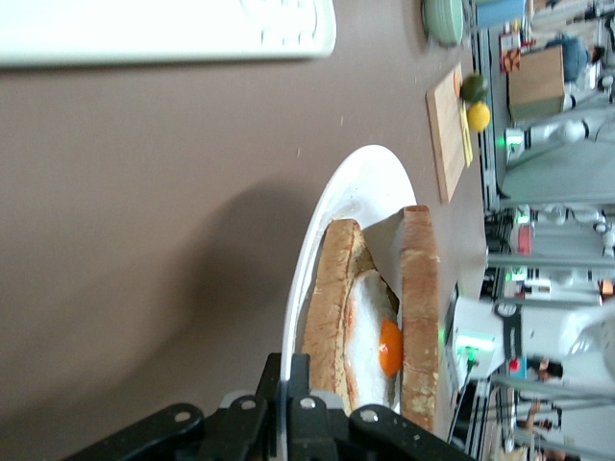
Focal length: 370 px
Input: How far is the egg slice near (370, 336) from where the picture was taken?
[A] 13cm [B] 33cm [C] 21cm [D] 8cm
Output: [C]
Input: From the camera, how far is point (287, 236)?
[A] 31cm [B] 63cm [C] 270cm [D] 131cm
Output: [A]
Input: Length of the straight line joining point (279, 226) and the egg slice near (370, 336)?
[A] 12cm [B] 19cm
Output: [A]
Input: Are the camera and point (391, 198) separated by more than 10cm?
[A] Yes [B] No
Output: [A]
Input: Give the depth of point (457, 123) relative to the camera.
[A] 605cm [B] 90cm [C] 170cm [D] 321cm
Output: [B]
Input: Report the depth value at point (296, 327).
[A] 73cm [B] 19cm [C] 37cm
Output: [B]
